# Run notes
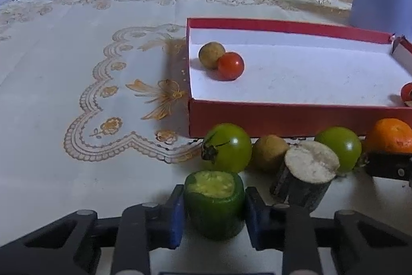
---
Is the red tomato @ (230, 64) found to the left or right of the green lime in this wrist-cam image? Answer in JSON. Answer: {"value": "left"}
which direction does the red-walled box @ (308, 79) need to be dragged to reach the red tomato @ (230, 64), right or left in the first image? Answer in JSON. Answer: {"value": "left"}
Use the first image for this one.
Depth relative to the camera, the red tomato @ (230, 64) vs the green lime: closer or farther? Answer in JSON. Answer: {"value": "farther"}
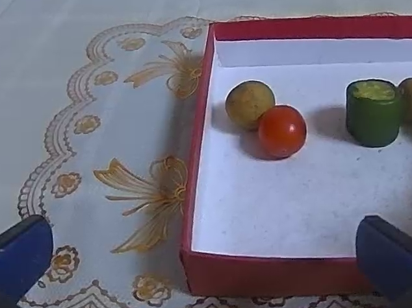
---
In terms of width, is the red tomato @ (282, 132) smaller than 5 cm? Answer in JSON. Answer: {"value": true}
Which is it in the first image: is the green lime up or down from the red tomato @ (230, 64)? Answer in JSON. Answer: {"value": "down"}
